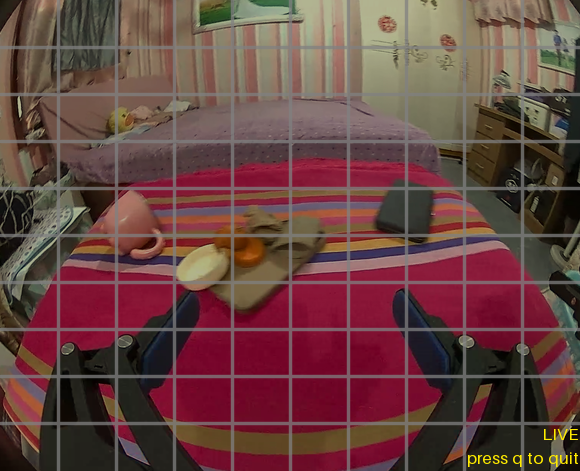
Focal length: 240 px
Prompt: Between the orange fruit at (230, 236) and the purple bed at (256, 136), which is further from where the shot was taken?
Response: The purple bed.

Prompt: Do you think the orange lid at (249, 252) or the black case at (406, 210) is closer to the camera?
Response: The orange lid.

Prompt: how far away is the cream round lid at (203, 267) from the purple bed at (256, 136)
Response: Roughly 0.846 m.

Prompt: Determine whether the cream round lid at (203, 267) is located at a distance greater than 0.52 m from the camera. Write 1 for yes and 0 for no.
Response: 0

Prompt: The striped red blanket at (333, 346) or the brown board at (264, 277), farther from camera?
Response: The brown board.

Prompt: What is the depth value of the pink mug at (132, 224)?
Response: Roughly 0.262 m.

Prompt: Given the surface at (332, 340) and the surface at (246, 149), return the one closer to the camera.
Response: The surface at (332, 340).

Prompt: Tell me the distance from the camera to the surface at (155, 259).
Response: Roughly 0.276 m.

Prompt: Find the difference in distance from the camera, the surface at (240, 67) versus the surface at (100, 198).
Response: Roughly 1.215 m.

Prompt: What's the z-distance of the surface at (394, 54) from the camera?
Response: Roughly 1.660 m.

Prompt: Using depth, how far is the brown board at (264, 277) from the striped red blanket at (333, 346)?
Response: Roughly 0.105 m.

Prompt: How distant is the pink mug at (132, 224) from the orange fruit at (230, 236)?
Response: Roughly 0.145 m.

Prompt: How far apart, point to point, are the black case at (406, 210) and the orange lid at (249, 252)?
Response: Roughly 0.231 m.

